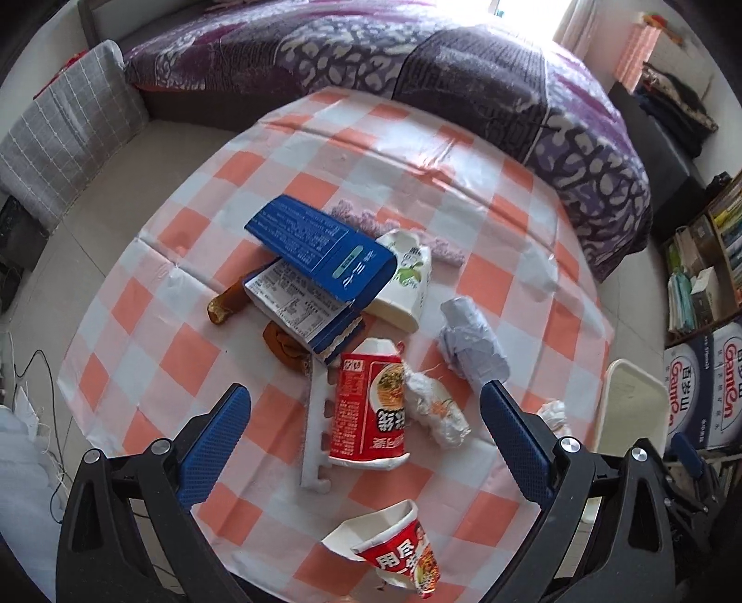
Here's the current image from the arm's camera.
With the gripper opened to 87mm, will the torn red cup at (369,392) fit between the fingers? yep
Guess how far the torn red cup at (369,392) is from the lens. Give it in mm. 201
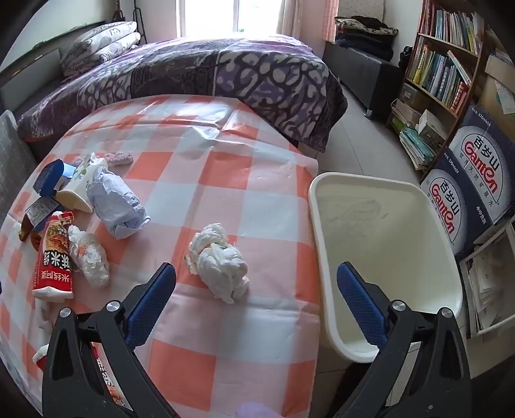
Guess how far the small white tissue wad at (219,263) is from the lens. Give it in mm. 130
